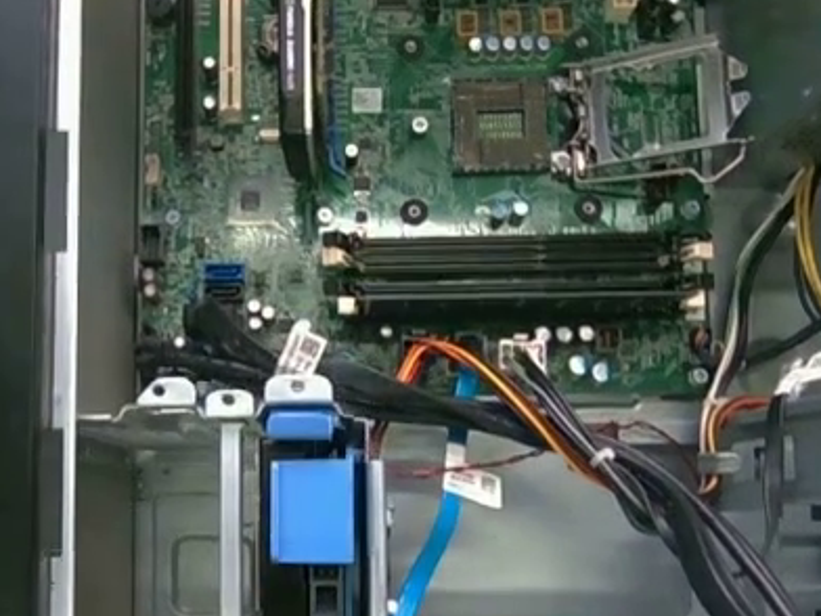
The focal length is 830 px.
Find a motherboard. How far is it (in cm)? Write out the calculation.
Position in the image: (417, 118)
Endpoints: (143, 156), (696, 156)
Apparent size = 696 − 143 = 553 px
True size ≈ 23.7 cm
Distance = focal length × true size ÷ apparent size = 830 × 23.7 ÷ 553 = 35.6 cm
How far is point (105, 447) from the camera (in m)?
0.32
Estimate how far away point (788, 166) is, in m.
0.34
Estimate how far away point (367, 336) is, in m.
0.36
